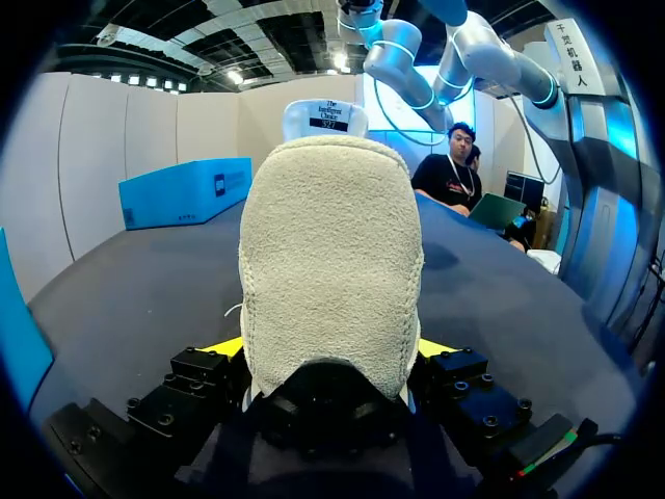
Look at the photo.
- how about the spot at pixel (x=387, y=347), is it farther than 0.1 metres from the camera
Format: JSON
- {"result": false}
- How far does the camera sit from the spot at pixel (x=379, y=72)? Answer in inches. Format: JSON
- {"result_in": 13.6}
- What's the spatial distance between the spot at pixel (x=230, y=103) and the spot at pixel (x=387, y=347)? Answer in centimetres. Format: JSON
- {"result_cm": 303.9}
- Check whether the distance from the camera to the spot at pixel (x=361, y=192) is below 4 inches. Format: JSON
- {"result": true}
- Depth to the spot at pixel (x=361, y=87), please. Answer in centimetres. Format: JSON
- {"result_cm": 181.0}
